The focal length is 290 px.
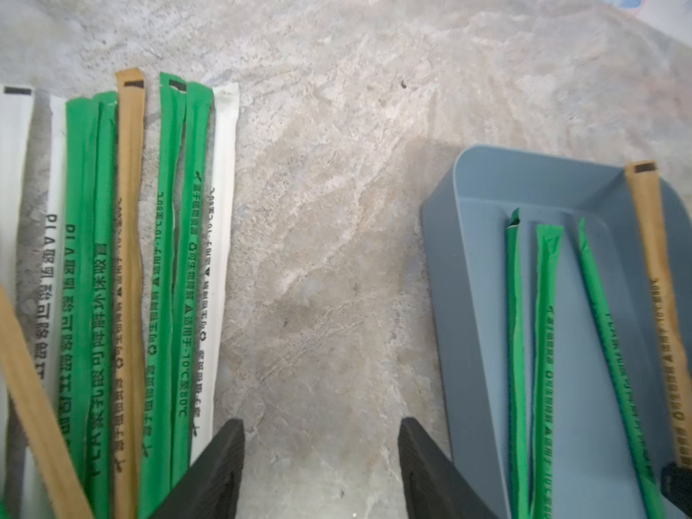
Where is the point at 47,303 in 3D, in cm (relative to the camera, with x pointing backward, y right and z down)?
(-11.5, -12.8, 1.8)

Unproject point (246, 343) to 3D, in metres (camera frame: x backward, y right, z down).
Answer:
(-0.140, -0.050, 0.039)

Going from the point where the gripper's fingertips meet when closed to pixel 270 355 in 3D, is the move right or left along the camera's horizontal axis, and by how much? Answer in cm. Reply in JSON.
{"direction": "left", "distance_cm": 3.1}

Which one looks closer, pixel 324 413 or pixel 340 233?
pixel 324 413

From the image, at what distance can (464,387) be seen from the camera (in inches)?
5.65

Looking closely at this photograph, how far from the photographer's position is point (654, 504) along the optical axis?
0.18 meters

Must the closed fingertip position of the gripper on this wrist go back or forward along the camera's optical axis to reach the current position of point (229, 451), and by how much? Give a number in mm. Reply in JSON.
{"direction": "back", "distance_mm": 18}

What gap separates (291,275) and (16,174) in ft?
0.44

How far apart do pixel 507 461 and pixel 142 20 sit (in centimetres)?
31.8

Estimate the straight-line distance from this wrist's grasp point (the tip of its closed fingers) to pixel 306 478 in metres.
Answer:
0.06

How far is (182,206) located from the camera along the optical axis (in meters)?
0.14

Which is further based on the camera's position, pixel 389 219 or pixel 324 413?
pixel 389 219

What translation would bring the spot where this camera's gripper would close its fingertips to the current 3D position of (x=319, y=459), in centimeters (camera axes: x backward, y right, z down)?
(-4.3, -0.6, 3.8)

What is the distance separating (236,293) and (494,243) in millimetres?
166

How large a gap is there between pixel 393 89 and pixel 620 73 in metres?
0.28

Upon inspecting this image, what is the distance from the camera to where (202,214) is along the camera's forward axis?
0.15 metres

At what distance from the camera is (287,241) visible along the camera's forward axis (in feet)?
0.53

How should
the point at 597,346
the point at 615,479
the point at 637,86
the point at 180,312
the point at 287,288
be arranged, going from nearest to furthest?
the point at 180,312 → the point at 287,288 → the point at 615,479 → the point at 597,346 → the point at 637,86

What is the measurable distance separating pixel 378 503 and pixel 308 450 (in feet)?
0.14

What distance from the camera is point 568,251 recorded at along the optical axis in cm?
22.1

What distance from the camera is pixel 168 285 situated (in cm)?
13.2

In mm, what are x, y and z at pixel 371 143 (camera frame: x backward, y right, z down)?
(-198, 16, -73)

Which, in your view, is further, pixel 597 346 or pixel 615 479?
pixel 597 346

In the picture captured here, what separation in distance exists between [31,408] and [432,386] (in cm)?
17.6

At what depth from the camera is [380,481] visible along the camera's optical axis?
0.469ft

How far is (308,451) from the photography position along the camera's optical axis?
0.14 metres

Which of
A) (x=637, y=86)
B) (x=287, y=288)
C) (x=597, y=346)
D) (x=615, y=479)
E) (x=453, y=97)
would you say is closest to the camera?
(x=287, y=288)
